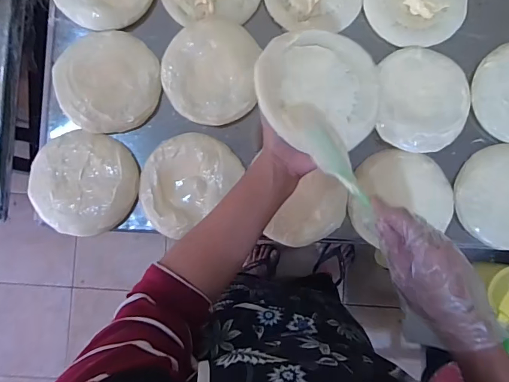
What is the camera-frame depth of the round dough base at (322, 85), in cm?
46.2
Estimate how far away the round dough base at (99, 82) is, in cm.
57.4
